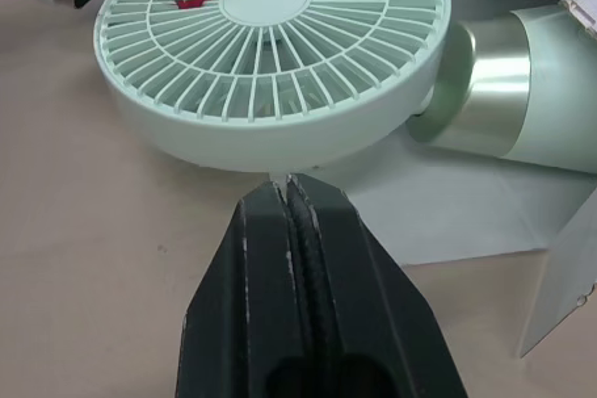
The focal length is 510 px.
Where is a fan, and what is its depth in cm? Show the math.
Position in the image: (310, 54)
Edge pixels: (96, 47), (439, 53)
Apparent size = √((439 - 96)² + (53 - 47)²) = 343 px
Physical size ≈ 12.9 cm
Depth = focal length · physical size / apparent size = 510 · 12.9 / 343 = 19.2 cm
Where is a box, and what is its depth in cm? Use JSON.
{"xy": [438, 205], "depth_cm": 22.5}
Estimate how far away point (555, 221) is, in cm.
21.8
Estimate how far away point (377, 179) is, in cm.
23.4
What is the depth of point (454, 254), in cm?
20.8
